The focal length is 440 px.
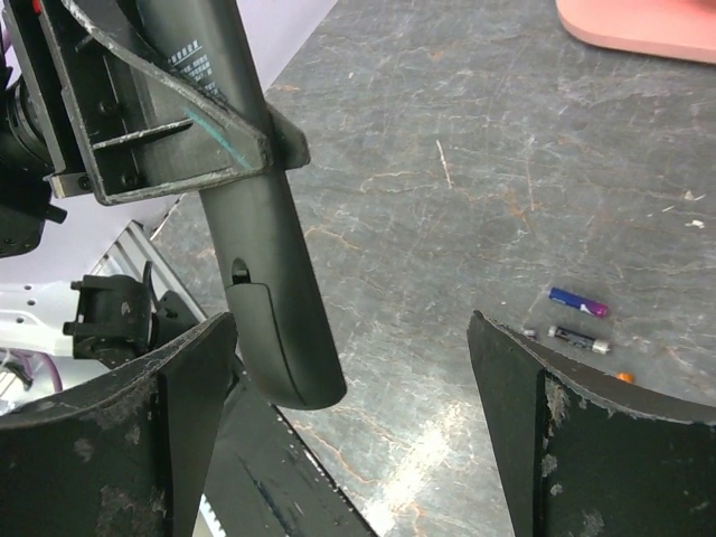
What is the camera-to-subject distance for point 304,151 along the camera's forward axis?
0.166 metres

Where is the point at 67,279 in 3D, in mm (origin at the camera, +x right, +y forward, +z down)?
(-484, 726, 17)

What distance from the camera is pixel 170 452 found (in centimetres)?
9.7

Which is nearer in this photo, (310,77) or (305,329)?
(305,329)

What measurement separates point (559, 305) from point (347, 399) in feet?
0.683

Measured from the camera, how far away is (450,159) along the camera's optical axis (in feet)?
1.537

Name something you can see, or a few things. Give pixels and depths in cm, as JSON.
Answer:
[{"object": "remote control", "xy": [269, 279], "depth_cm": 17.2}, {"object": "batteries", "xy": [576, 300], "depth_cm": 34.3}, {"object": "notch", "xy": [238, 269], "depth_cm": 17.9}, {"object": "worktop", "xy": [448, 112], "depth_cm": 49.6}, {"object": "little lid", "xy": [256, 330], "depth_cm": 17.9}]

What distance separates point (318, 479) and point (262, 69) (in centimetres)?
62.6

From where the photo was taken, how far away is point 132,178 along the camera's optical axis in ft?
0.608

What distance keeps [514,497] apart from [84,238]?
0.782 m

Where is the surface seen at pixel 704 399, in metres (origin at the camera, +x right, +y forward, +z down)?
(0.233, 0.289, 0.088)

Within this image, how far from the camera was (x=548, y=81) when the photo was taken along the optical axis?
44.7 cm

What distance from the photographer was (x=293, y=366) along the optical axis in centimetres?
17.7

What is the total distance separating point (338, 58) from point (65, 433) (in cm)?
66.4

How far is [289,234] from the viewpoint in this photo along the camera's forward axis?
171mm

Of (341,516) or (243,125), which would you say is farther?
(341,516)

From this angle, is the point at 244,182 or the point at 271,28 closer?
the point at 244,182

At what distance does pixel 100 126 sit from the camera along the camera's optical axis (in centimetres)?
17.7
